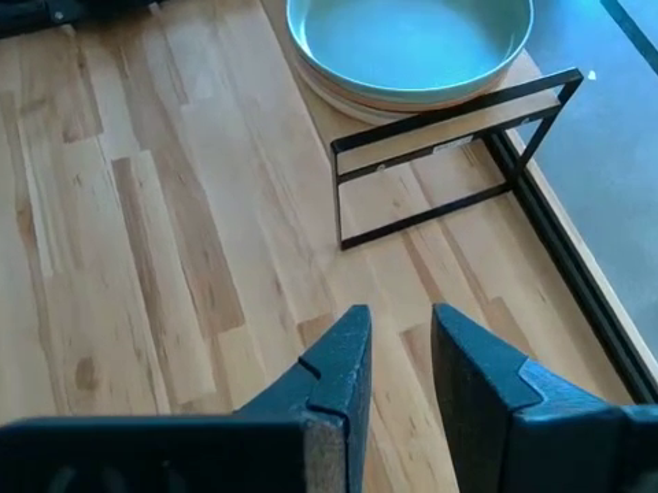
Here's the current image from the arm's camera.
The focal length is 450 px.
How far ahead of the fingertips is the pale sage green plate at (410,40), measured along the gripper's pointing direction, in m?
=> 0.284 metres
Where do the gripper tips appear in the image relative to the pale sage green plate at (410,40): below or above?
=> below
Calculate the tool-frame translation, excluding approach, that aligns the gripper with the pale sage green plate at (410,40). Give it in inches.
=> 1.0 inches right and 3.4 inches up
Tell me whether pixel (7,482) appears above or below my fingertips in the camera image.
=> below
